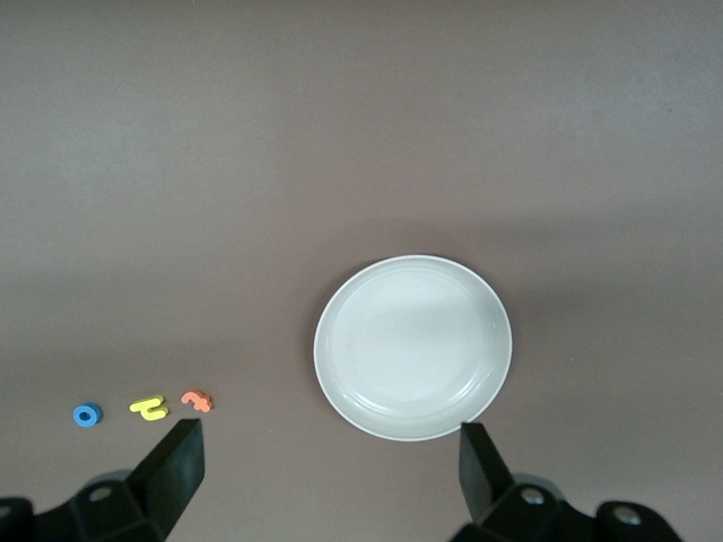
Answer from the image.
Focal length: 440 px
How far is the spot at (487, 500) located from the spot at (97, 75)? (Unit: cm) Digits only. Answer: 46.1
What is the depth value of the spot at (184, 243)? (Unit: cm) Digits only. Answer: 43.0
Work out how far the spot at (212, 324) is from the camera's viewpoint. (Unit: cm) Digits only. Answer: 44.9
Tell me the distance from the viewpoint to the spot at (246, 403). (Unit: cm) Digits only. Answer: 46.9
Please tell me whether the spot at (382, 108) or the spot at (487, 500) is farther from the camera. Answer: spot at (382, 108)
